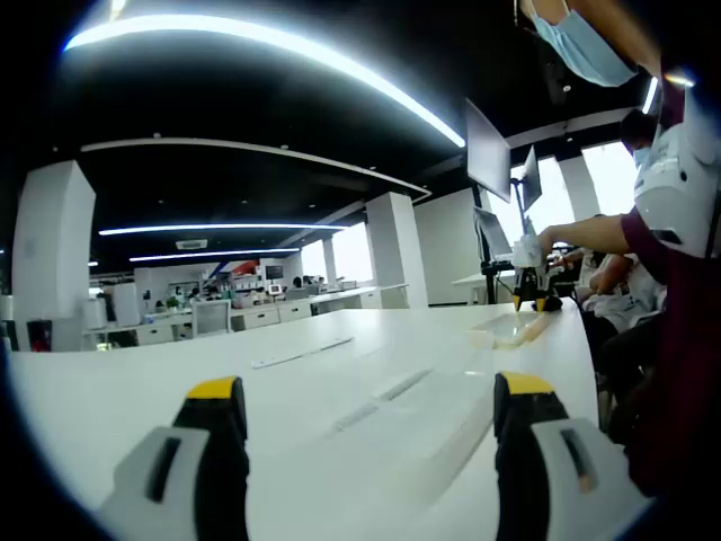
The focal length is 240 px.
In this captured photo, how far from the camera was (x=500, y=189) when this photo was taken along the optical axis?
3.308 ft

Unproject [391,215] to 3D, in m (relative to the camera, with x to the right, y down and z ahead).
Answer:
(0.530, -1.102, 4.817)

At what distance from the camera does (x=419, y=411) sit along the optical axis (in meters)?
0.243

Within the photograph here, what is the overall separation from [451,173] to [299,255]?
15.479 ft

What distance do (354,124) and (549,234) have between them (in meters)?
3.012

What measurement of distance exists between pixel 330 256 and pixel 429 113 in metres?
5.029

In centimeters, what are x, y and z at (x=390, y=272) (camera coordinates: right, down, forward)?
(50.5, 6.2, 489.4)

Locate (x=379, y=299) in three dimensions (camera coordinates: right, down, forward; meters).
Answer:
(0.212, 0.482, 3.787)

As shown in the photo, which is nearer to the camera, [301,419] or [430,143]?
[301,419]

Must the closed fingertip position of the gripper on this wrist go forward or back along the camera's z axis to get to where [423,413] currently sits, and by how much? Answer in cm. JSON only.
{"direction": "forward", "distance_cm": 11.5}

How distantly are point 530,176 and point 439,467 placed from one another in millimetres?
1837

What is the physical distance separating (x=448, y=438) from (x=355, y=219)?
6.267 meters

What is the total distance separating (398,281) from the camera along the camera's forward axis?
15.643 feet

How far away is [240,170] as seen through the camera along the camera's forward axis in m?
3.112

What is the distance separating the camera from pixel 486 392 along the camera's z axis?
24.5 cm

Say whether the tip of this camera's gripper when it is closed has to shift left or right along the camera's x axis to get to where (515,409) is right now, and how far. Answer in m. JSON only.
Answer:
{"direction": "right", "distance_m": 0.060}

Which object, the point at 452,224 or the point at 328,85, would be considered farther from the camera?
the point at 452,224

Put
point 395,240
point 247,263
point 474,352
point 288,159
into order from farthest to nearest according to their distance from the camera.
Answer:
point 247,263 → point 395,240 → point 288,159 → point 474,352

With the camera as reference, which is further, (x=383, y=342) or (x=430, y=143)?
(x=430, y=143)

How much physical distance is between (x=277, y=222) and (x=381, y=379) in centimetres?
584.1

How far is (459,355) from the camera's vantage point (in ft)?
1.300

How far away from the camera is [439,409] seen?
0.238 meters

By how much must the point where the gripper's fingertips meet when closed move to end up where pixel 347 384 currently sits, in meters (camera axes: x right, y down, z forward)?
(-0.027, 0.139, 0.232)

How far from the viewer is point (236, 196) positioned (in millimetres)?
3818

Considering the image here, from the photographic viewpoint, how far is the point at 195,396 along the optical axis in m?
0.071

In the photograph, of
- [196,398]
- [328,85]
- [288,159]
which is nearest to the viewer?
[196,398]

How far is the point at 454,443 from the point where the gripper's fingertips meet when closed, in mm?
150
